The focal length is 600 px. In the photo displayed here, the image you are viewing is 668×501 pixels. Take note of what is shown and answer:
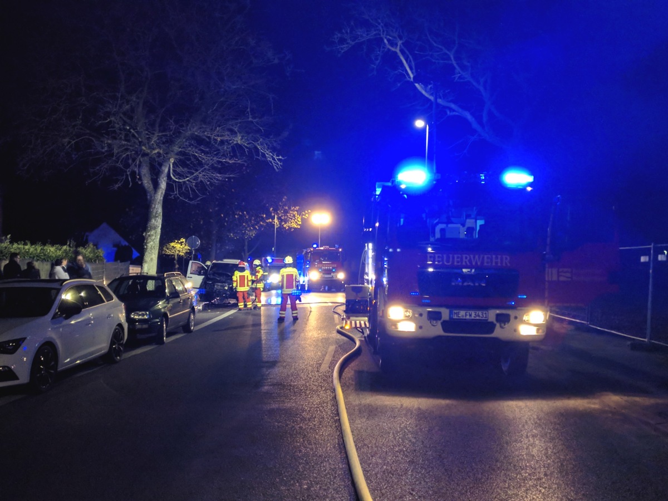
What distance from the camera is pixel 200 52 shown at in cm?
2102

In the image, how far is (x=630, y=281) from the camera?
866 inches

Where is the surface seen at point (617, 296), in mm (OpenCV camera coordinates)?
(9882, 1619, 20844)

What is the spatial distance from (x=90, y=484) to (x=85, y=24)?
18.3 m

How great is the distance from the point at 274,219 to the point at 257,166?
5286 millimetres

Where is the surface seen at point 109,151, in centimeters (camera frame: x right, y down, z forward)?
(-832, -369, 2222)

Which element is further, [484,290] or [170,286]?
[170,286]

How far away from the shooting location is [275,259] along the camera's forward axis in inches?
1538

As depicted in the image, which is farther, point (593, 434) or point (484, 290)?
point (484, 290)

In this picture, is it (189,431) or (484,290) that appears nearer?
(189,431)

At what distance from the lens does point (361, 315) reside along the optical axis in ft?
39.7

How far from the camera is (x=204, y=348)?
1179 cm

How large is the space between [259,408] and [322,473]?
2.24 m

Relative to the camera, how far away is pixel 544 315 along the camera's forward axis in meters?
8.70

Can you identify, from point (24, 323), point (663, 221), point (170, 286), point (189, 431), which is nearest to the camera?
point (189, 431)

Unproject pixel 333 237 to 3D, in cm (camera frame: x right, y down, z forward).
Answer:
(-2, -82, 3897)

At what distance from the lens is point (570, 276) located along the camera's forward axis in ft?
55.5

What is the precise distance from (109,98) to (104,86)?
441 mm

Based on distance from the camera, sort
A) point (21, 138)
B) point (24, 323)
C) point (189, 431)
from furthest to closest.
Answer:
point (21, 138) > point (24, 323) > point (189, 431)

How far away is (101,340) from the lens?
374 inches

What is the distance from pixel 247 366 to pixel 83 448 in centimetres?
435

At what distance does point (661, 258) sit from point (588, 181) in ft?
20.8

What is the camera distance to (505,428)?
20.8ft
